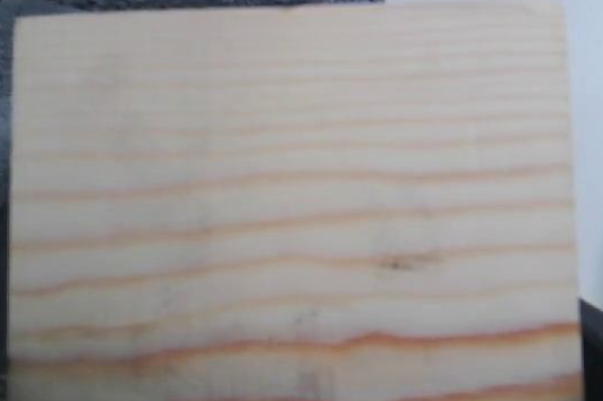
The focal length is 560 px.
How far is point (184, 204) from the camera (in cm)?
6.6
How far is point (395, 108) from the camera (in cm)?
6.8
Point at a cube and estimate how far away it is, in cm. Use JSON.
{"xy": [296, 225], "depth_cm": 6.6}
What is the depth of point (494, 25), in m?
0.070
